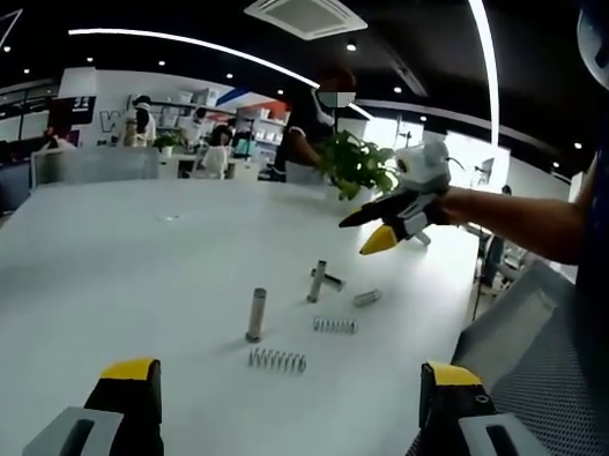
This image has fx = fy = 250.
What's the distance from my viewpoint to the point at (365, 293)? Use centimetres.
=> 35.3 centimetres
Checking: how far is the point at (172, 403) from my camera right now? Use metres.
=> 0.128 metres
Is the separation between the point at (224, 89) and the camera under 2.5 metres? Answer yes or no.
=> no
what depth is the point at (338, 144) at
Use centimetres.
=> 89.9 centimetres
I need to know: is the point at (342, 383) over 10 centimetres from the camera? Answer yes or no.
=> yes
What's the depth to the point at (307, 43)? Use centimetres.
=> 316.5 centimetres
